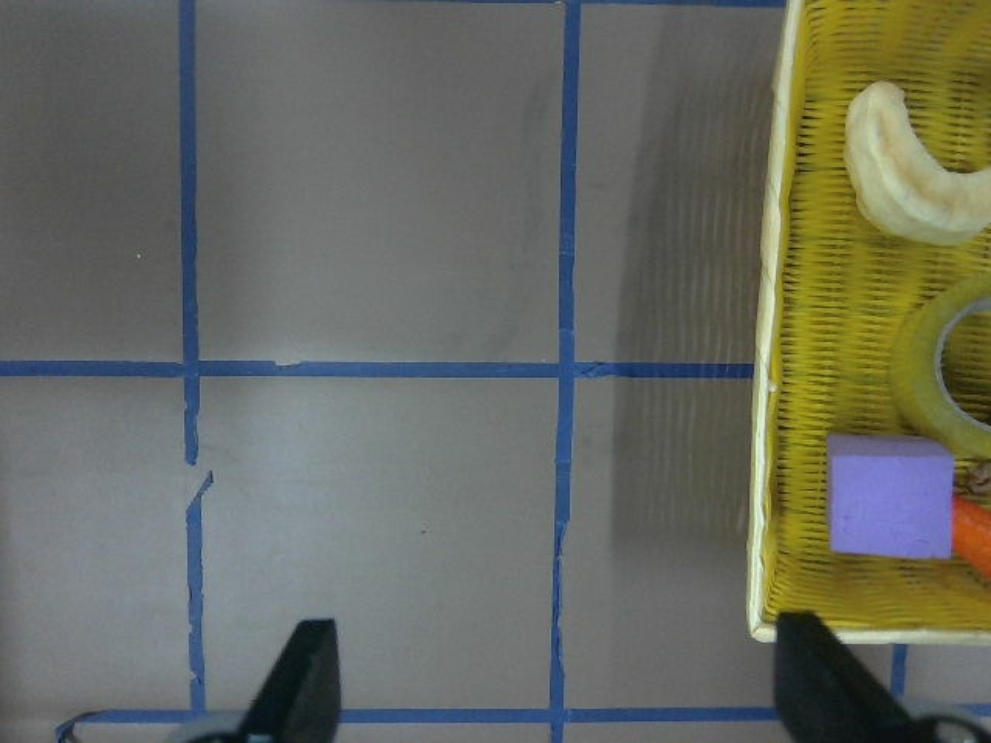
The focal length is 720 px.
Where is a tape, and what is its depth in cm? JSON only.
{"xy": [923, 401], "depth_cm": 41.9}
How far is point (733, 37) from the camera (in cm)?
45.4
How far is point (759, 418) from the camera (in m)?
0.402
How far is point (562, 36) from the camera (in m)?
0.452
